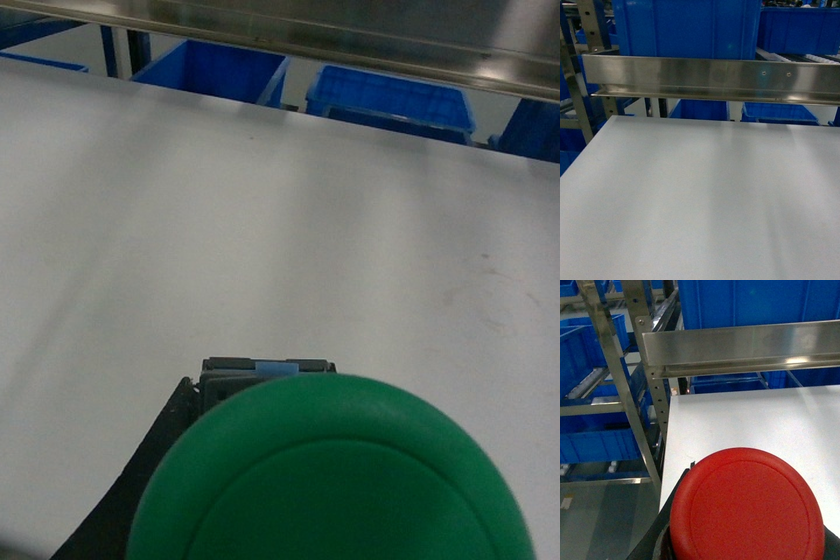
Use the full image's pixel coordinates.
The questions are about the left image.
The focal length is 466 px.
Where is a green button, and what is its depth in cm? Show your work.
Location: (331, 478)
Opposite edges: (158, 466), (496, 466)
Size in the image = 496 - 158 = 338 px
True size ≈ 5.0 cm
Distance from the camera = focal length · true size / size in the image = 466 · 5.0 / 338 = 6.9 cm
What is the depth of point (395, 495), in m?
0.062
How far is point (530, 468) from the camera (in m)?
0.292
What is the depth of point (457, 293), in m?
0.383
